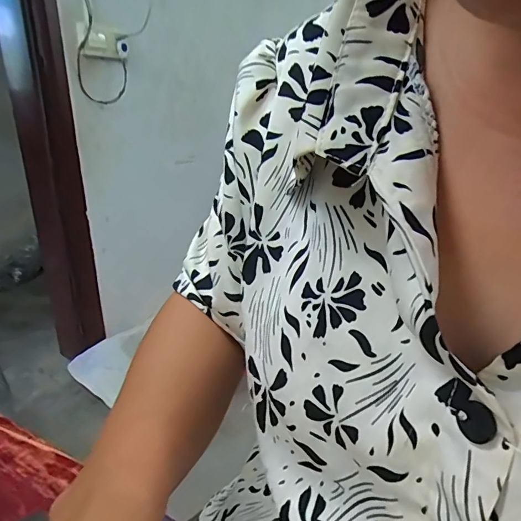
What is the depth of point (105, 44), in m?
1.277
